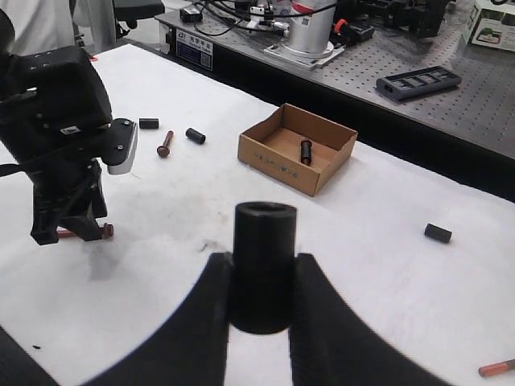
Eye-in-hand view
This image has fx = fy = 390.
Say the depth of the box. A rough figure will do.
Close to 611 millimeters.
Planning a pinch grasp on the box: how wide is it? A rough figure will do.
I'd put it at 164 millimeters.
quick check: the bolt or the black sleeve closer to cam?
Going with the black sleeve.
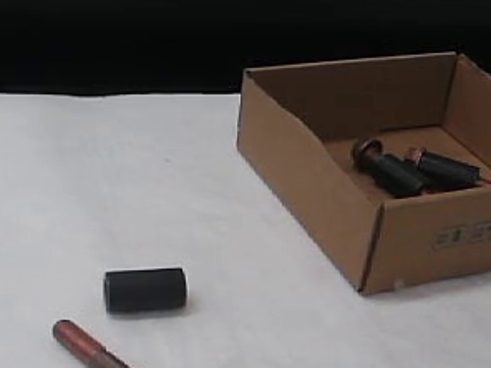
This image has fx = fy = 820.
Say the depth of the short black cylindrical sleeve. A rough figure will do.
Close to 343 millimeters.
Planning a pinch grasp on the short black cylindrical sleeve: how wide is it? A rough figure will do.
I'd put it at 18 millimeters.
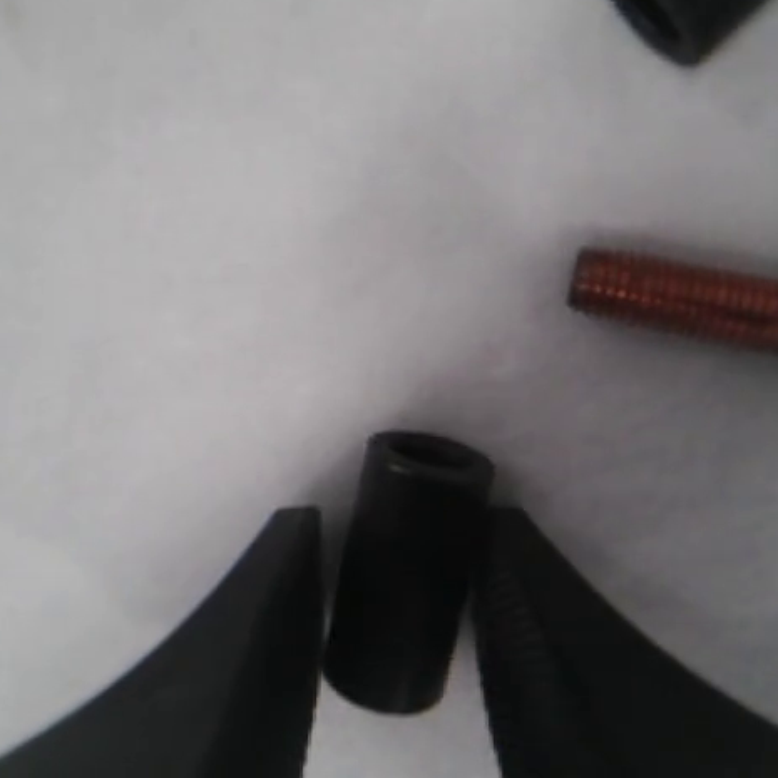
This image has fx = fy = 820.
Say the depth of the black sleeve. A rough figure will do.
Close to 107 millimeters.
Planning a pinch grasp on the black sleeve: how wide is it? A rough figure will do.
I'd put it at 17 millimeters.
